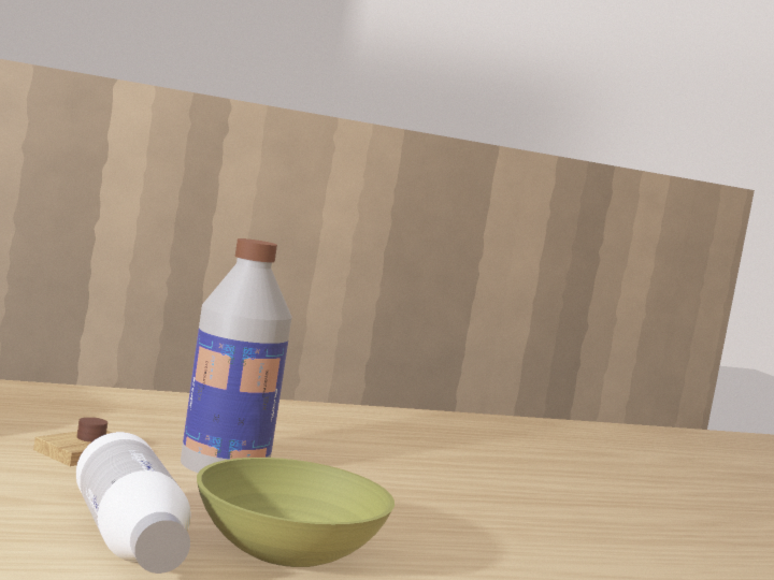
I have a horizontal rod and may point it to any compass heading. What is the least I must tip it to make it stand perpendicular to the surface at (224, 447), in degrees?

0

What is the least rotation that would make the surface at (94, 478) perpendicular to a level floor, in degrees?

22

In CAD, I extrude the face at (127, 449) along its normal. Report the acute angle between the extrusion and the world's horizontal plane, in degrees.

82

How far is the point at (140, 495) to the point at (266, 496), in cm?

13.0

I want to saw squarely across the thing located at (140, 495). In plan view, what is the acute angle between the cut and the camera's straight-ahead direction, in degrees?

65

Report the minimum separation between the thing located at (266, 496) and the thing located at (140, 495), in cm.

1.1

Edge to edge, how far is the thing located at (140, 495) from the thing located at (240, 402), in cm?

9.0

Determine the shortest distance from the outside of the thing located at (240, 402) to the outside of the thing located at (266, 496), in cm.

7.2

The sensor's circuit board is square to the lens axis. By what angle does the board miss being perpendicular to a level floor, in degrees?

7

